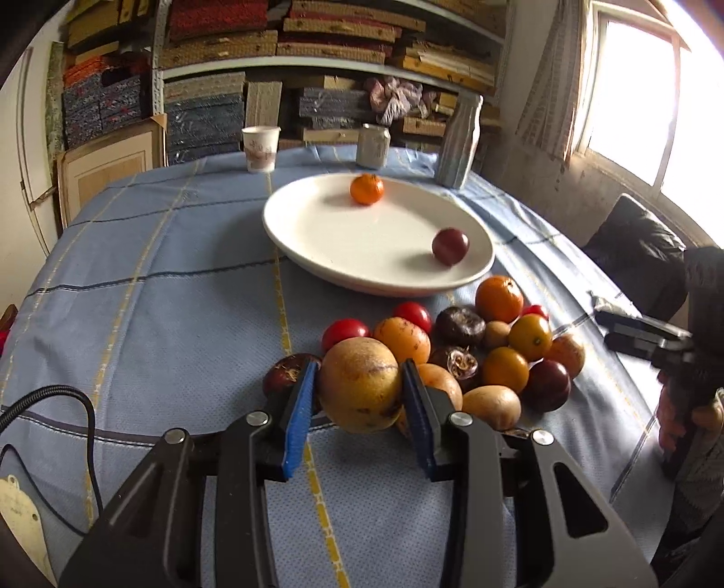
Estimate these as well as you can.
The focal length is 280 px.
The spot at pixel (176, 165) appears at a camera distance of 0.478 m.
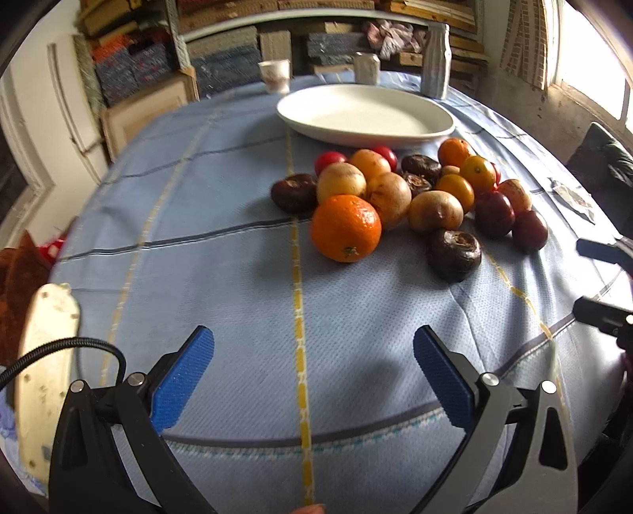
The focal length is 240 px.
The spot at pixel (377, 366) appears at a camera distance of 0.115 m.
